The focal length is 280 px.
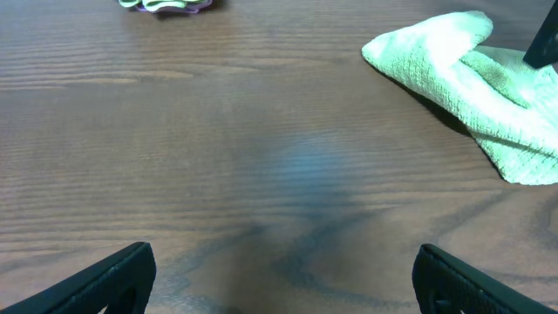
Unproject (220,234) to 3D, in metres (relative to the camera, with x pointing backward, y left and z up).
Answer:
(-0.223, 0.048, -0.060)

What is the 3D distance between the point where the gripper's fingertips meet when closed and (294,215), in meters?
0.139

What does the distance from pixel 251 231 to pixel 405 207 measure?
0.131 meters

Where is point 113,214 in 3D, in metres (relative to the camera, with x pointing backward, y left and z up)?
(-0.230, 0.137, -0.046)

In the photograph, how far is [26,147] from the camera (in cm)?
26.1

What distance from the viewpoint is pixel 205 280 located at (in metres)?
0.205

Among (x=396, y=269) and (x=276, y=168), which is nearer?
(x=396, y=269)

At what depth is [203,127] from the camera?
277mm

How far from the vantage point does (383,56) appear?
0.314 meters

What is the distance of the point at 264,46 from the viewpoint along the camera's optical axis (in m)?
0.343

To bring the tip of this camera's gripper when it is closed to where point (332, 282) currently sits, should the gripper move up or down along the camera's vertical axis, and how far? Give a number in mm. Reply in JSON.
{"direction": "down", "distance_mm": 58}

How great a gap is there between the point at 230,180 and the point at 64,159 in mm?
155

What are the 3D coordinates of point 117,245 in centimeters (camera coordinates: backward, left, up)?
(-21.7, 12.7, -6.8)

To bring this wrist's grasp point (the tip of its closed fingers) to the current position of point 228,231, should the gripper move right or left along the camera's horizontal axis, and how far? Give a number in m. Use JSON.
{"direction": "left", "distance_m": 0.041}

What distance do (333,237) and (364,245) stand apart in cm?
2.5

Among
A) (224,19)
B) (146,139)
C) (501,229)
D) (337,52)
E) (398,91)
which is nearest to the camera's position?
(501,229)

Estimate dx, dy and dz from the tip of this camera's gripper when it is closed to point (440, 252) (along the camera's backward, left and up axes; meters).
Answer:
(0.011, -0.049, 0.005)

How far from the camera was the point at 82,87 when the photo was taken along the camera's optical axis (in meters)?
0.302

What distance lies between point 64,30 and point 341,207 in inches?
15.68

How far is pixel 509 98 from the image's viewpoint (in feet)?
0.955

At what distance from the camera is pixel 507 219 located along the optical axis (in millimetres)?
234

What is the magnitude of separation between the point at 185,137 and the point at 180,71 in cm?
9.4

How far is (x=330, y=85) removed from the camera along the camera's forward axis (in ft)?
1.018

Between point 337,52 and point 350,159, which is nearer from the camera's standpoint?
point 350,159

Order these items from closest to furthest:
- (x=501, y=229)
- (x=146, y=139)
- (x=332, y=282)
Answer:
(x=332, y=282)
(x=501, y=229)
(x=146, y=139)

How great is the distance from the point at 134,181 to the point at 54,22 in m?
0.283
